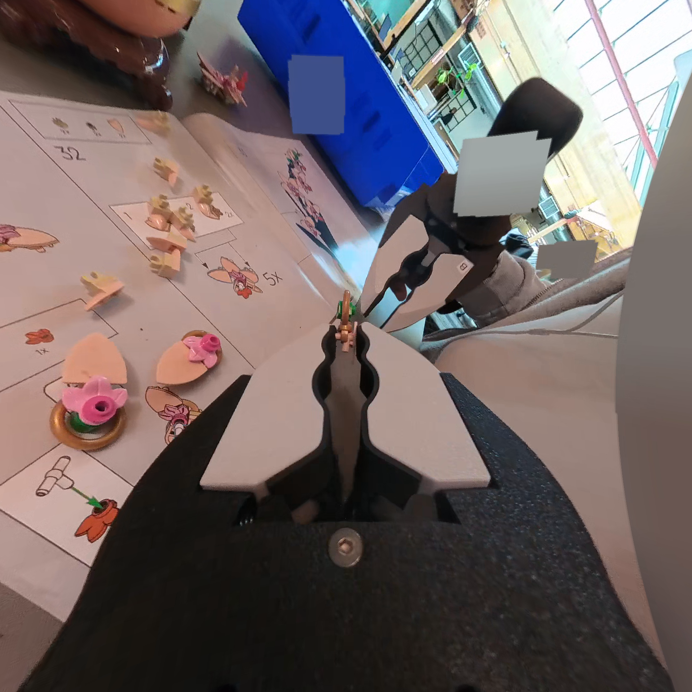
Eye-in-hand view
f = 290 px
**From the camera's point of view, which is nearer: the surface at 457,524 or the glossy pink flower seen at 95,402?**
the surface at 457,524

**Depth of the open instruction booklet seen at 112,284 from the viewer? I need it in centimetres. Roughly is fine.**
11 cm

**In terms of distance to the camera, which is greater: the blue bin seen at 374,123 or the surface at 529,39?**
the surface at 529,39

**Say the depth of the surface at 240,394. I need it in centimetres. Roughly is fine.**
9 cm

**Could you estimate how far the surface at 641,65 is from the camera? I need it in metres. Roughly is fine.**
3.80 m

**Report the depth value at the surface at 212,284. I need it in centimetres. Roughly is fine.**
16 cm

